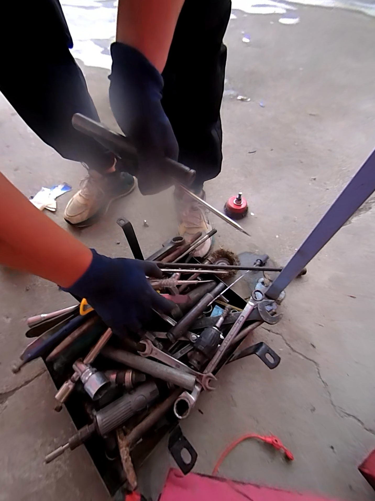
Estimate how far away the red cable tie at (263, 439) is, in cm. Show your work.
Opposite edges: (212, 471), (293, 457)
True span ≈ 13.2 cm
Span in the image = √((293 − 212)² + (471 − 457)²) = 82 px
Focal length ≈ 200 px
Distance from the camera = focal length × true span / span in the image = 200 × 13.2 / 82 = 32.2 cm
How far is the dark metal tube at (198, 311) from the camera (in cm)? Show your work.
Opposite edges: (224, 283), (169, 339)
True span ≈ 15.5 cm
Span in the image = √((224 − 169)² + (339 − 283)²) = 78 px
Distance from the camera = focal length × true span / span in the image = 200 × 15.5 / 78 = 39.7 cm
